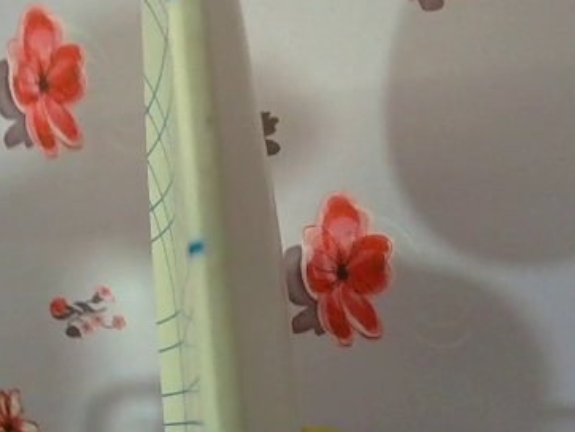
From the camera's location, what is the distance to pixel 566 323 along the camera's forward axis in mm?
459

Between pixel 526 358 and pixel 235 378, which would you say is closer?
pixel 235 378

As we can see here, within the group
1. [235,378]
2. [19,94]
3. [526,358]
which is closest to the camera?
[235,378]

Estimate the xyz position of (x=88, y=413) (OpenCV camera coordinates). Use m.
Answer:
(-0.178, 0.177, 0.546)

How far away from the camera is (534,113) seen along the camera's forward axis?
1.441 ft

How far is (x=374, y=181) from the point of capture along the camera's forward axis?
1.532 feet

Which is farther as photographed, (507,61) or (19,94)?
(19,94)

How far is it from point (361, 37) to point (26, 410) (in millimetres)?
438

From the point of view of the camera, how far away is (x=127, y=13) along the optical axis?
1.570ft

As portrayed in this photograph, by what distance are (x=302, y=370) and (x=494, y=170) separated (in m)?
0.22

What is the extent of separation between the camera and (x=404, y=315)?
18.91 inches

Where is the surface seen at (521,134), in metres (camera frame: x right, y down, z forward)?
(0.166, -0.058, 0.443)

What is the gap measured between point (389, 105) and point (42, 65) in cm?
28.2

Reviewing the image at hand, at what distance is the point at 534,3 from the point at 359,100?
0.14 meters

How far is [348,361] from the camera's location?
19.47 inches

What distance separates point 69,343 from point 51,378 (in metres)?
0.04

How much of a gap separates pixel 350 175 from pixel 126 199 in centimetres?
18.4

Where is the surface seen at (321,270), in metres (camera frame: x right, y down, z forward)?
(0.026, 0.043, 0.486)

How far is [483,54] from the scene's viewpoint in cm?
43.9

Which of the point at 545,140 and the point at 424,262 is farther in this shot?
the point at 424,262

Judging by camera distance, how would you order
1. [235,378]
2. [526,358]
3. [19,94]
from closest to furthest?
[235,378], [526,358], [19,94]

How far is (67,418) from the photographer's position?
0.55m

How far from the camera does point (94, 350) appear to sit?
53.4 cm
